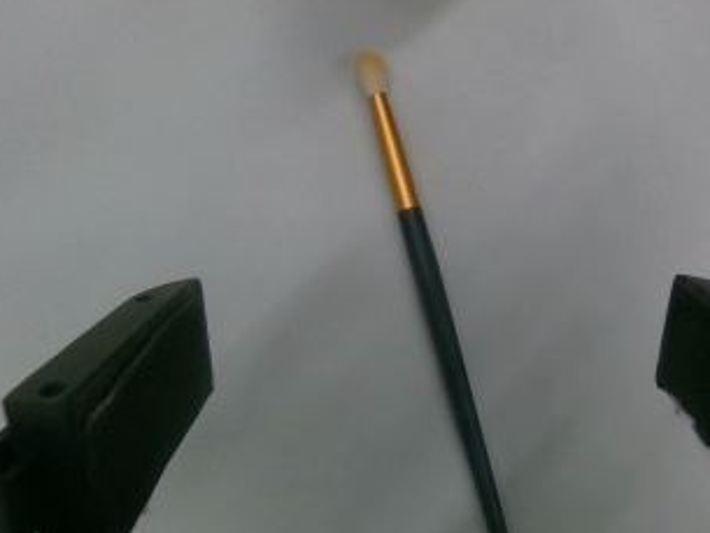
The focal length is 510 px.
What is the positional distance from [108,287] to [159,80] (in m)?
0.062

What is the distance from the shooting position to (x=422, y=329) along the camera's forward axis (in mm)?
150

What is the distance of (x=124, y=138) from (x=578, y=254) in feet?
0.460

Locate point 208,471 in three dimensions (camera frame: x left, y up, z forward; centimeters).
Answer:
(4.1, -5.8, 14.5)

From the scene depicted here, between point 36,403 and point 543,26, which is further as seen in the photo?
point 543,26

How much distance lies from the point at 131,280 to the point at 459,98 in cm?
11.1

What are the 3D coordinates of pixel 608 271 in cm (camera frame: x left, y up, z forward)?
(-8.0, -0.1, 15.4)

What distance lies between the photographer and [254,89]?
0.151 meters

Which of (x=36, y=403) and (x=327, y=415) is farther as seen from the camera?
(x=327, y=415)

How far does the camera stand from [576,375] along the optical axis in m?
0.151

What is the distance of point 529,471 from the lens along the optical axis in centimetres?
14.9

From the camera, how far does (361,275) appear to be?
150 millimetres

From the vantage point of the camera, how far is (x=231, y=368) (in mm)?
146

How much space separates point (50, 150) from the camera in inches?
5.78

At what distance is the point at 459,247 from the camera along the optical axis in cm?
15.2

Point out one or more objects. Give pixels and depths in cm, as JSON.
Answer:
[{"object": "brush", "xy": [438, 310], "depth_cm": 14.8}]

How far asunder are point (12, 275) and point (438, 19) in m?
0.145
